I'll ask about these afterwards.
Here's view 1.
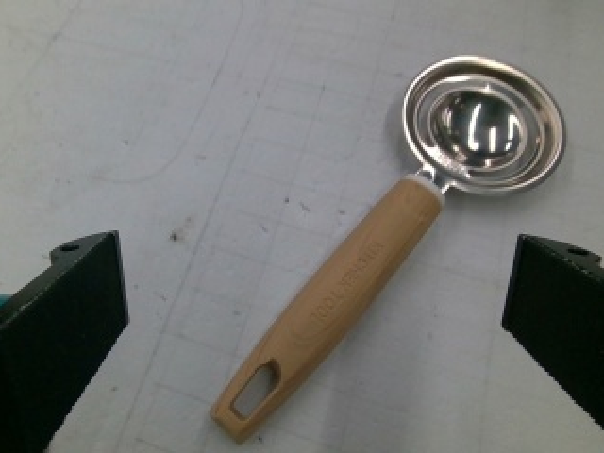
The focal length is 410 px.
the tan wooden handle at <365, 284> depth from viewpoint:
15.5 centimetres
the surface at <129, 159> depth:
19.2 centimetres
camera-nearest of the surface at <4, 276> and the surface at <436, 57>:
the surface at <4, 276>
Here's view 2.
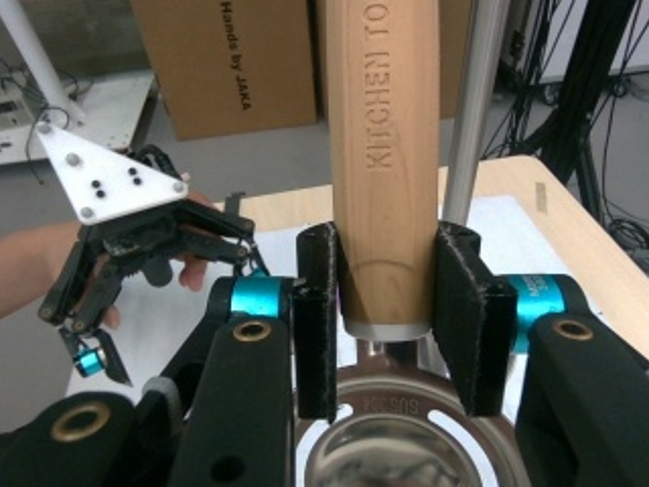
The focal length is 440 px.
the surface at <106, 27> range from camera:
218.0 centimetres
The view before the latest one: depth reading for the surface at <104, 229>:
17.8 centimetres
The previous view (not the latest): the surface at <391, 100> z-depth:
21.0 centimetres
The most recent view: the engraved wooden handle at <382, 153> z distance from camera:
8.7 centimetres
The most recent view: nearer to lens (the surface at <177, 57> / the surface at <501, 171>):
the surface at <501, 171>
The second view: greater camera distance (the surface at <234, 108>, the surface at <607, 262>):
the surface at <234, 108>
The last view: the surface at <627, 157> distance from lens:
166.3 centimetres
